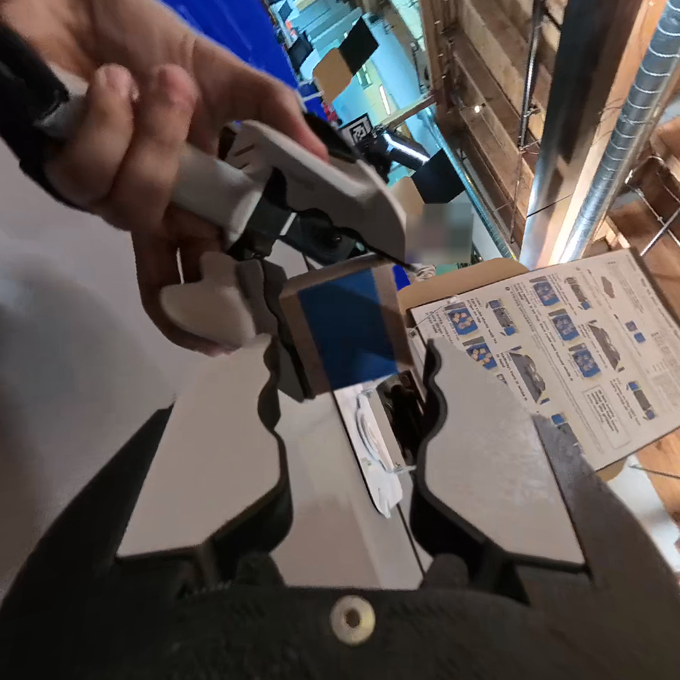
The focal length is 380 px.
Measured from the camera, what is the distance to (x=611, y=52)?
270.6cm

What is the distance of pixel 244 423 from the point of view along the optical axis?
8.9 cm

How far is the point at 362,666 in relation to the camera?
0.044 metres

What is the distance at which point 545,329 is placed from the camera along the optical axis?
1.736 feet

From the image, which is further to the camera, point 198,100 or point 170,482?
point 198,100

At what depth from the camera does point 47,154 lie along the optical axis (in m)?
0.145

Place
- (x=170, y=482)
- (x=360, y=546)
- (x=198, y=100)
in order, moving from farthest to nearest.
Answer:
(x=360, y=546) → (x=198, y=100) → (x=170, y=482)

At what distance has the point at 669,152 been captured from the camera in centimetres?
298.2

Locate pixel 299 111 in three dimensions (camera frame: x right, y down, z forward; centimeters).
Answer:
(-1.6, -9.1, 15.7)

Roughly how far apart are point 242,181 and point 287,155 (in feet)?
0.166

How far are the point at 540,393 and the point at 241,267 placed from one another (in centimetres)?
45.0

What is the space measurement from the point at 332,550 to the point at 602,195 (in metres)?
4.158

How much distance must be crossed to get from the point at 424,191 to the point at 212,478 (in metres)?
2.352

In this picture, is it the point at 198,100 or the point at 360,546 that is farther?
the point at 360,546

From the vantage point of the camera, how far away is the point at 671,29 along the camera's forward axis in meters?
2.052

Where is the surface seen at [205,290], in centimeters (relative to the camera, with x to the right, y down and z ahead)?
(-5.8, -2.0, 16.6)

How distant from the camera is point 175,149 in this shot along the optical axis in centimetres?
14.6

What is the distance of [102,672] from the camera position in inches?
1.74

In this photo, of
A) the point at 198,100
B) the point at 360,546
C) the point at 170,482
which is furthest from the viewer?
the point at 360,546

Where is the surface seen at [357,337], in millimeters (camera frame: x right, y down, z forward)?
(6, 0, 141)

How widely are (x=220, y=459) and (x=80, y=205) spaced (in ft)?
0.447

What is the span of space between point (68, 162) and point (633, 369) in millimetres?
665

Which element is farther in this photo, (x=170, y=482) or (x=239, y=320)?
(x=239, y=320)
